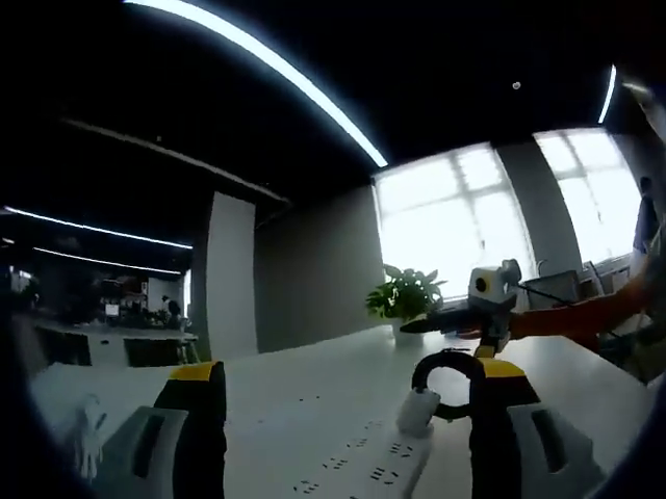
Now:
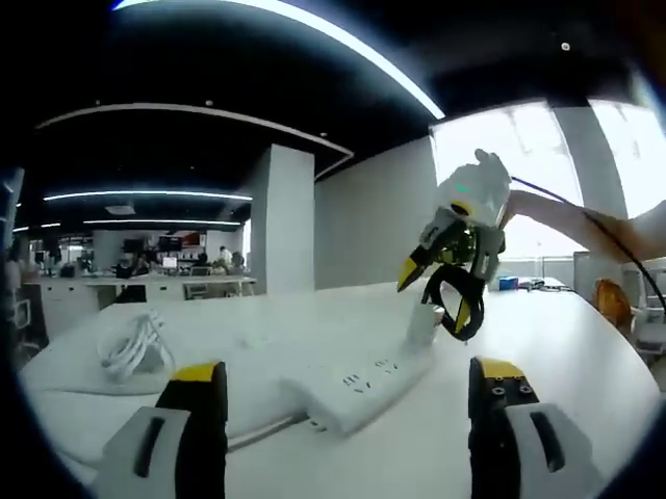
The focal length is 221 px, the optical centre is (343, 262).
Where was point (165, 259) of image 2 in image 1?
[108, 306]
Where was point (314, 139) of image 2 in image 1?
[256, 188]
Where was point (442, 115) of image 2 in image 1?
[385, 163]
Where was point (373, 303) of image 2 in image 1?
[328, 372]
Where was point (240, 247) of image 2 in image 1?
[181, 299]
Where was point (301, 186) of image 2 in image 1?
[241, 237]
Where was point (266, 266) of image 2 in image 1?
[207, 321]
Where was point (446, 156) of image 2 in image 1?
[388, 204]
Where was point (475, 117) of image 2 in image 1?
[417, 164]
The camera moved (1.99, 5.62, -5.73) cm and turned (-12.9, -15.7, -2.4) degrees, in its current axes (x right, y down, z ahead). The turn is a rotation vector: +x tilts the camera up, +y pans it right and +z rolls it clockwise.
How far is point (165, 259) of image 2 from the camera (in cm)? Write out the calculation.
Match in image 1: (108, 306)
Lens distortion: too large to triangulate
Depth ≈ 346.9 cm
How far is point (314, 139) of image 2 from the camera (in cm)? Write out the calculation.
Match in image 1: (256, 188)
Lens distortion: too large to triangulate
Depth ≈ 264.2 cm
